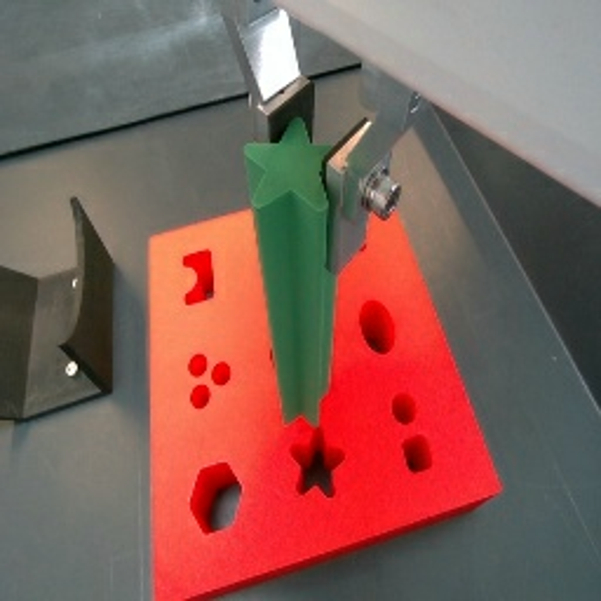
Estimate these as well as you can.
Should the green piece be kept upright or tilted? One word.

Upright

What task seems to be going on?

A gripper is inserting a green star-shaped peg into the matching hole in a red block.

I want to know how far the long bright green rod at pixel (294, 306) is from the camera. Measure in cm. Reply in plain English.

From where the picture was taken, the long bright green rod at pixel (294, 306) is about 16.9 centimeters away.

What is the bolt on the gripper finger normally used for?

Fastening parts together

